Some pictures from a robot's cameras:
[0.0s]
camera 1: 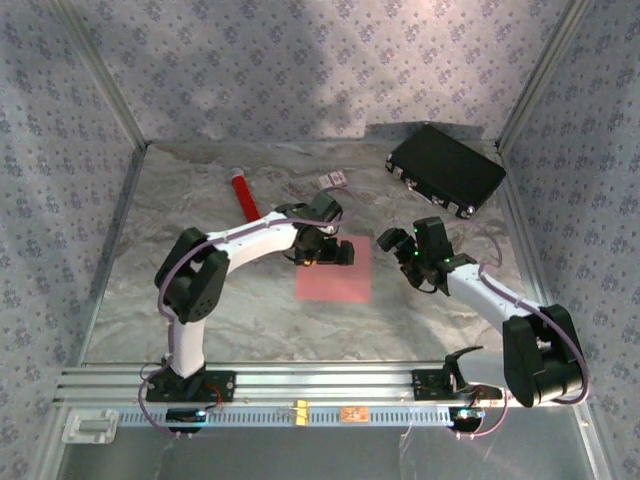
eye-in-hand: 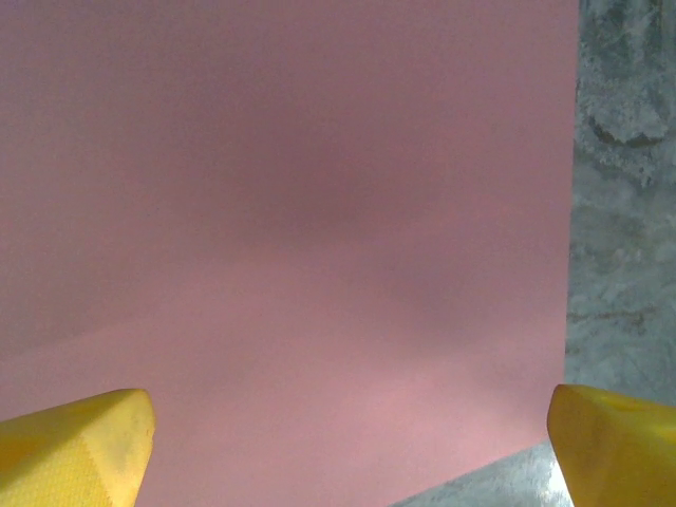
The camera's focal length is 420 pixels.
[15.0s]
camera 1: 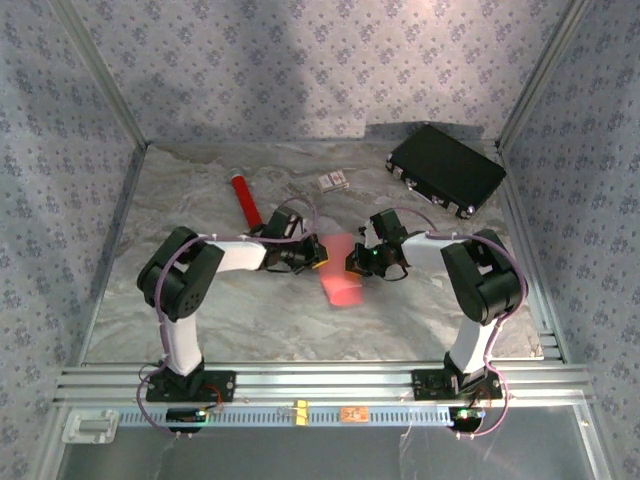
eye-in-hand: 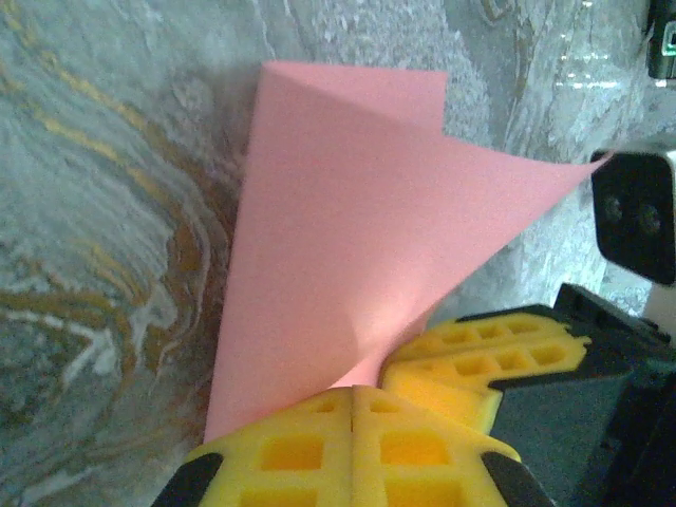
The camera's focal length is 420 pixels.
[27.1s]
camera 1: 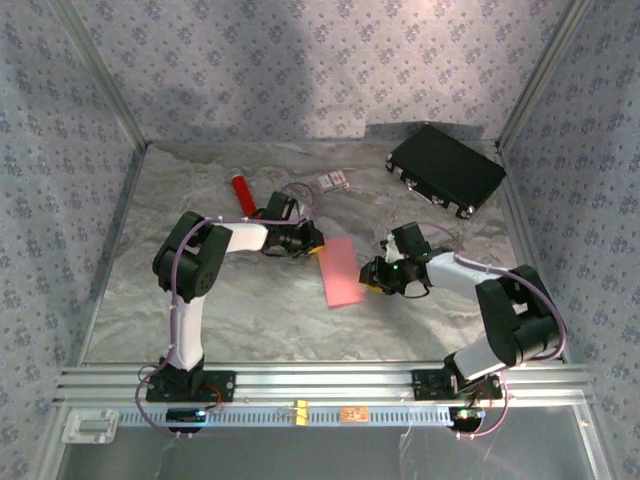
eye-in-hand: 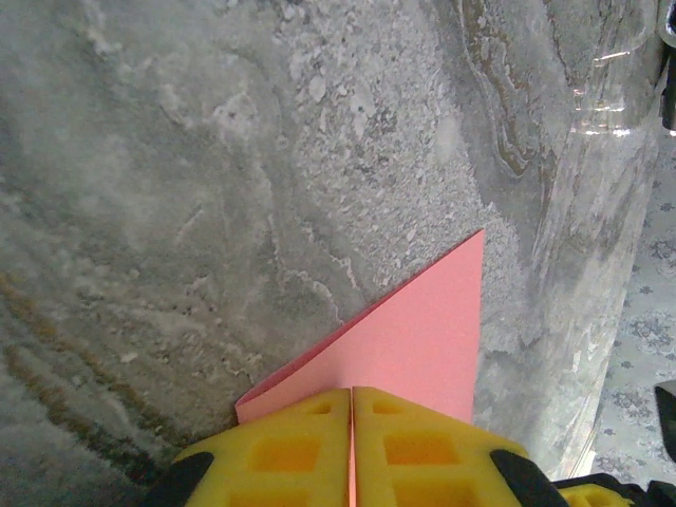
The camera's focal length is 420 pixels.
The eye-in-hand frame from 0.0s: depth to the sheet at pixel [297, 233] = 125 mm
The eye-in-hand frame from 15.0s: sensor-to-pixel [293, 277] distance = 98 mm
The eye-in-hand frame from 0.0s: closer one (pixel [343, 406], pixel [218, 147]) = pixel [218, 147]
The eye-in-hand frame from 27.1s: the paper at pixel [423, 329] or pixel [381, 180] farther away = the paper at pixel [423, 329]
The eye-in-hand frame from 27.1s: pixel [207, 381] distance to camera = 68 mm
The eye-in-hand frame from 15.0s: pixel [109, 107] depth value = 61 mm
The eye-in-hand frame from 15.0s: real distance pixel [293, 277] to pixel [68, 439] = 52 mm
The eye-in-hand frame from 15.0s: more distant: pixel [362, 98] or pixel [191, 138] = pixel [362, 98]
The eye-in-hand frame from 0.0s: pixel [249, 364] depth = 131 mm
